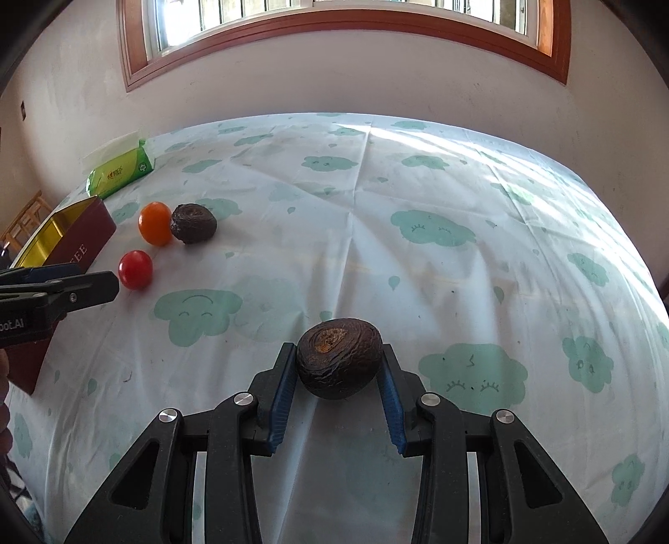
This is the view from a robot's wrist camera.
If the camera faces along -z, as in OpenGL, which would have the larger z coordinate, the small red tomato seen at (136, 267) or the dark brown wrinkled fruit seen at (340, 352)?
the dark brown wrinkled fruit
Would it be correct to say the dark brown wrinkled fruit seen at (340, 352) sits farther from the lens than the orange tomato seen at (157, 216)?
no
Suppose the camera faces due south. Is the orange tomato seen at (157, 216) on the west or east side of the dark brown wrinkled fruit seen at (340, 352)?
east
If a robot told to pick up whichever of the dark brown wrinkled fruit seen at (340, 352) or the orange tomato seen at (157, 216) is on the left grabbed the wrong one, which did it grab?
the dark brown wrinkled fruit
